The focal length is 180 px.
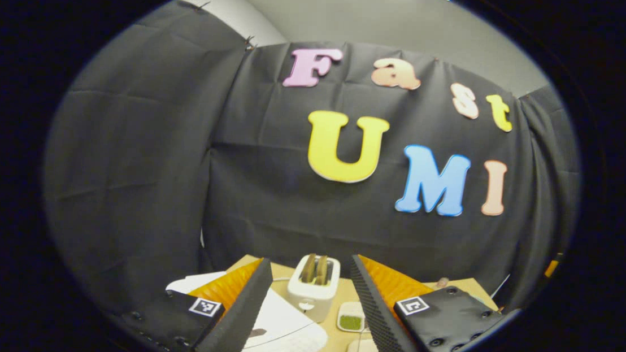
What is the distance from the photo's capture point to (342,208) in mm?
760

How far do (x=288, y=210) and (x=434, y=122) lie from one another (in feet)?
2.755

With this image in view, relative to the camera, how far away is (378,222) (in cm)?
72.8

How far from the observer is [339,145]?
0.778 m

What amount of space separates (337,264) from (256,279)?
54.8 centimetres

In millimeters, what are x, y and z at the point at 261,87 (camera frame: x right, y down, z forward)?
(-279, -556, 852)

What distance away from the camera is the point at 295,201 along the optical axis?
0.800 metres

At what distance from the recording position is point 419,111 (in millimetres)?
695

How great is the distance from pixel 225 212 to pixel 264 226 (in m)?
0.237

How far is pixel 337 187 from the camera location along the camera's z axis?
76.3cm

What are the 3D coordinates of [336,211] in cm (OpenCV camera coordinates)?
(10.3, 17.3, 76.6)

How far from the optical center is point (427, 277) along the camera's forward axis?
661 mm

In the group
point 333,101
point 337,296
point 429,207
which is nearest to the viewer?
point 337,296

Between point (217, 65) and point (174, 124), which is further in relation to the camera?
point (217, 65)

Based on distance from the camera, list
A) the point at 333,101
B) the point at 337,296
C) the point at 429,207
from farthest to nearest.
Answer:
the point at 333,101
the point at 429,207
the point at 337,296

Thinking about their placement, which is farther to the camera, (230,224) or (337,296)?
(230,224)

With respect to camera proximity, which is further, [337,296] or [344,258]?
[344,258]

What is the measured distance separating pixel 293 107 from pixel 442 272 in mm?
1245

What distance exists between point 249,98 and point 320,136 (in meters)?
0.480

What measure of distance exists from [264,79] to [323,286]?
1.107 m

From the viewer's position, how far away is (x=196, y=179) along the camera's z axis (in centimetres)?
77.1

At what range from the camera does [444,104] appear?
0.653 metres

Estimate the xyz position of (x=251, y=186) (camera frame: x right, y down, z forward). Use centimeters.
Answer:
(-30.2, 5.5, 84.2)
